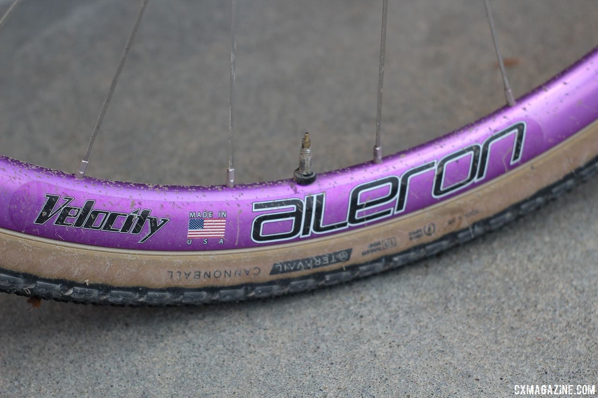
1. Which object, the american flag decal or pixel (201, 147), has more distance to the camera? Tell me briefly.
pixel (201, 147)
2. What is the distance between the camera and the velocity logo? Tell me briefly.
About 427 millimeters.
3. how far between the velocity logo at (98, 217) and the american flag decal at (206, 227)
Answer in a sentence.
That's roughly 44 millimeters.
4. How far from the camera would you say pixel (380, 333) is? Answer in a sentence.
It's about 449 millimeters away.
